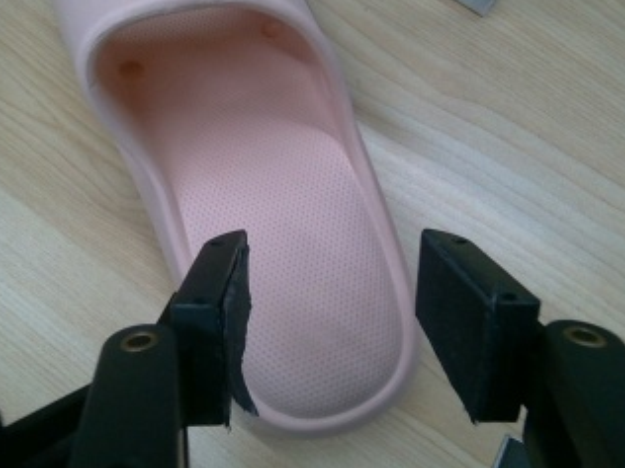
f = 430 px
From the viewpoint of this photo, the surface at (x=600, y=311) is 194 millimetres away.
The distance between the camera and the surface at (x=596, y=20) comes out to 222 millimetres.
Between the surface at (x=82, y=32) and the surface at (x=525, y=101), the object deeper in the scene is the surface at (x=525, y=101).
